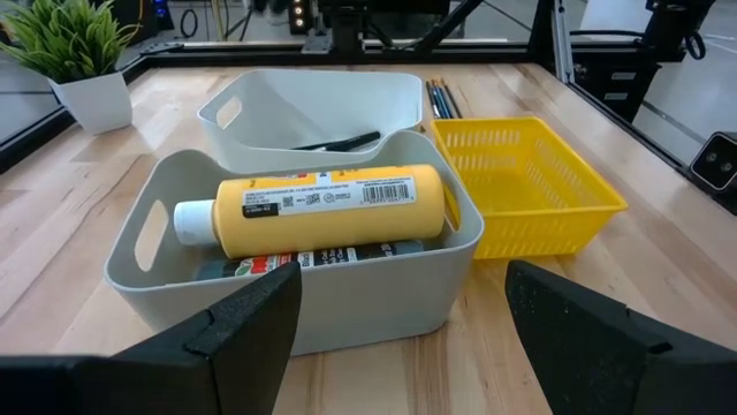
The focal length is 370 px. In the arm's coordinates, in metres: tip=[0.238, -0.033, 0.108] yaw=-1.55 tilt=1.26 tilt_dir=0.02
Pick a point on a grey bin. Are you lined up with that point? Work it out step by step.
Grey bin: at (173, 247)
Spot straight below the gripper: below the image
Error right in the image ≈ -0.137 m
Error up in the image ≈ 0.099 m
Image right, in the arm's axes = (cos(yaw), sin(yaw)) = (cos(-1.55), sin(-1.55)) = (0.021, -1.000)
Image up, in the arm's axes = (-sin(yaw), cos(yaw)) = (1.000, 0.021)
Move = error right × image right + error up × image up = -0.137 × (0.021, -1.000) + 0.099 × (1.000, 0.021) = (0.096, 0.139) m
Goal = tip + move = (0.238, -0.033) + (0.096, 0.139) = (0.334, 0.106) m
Length of the move = √(0.096² + 0.139²) = 0.169 m
Lined up (within 0.02 m)? 0.169 ≥ 0.02, so no
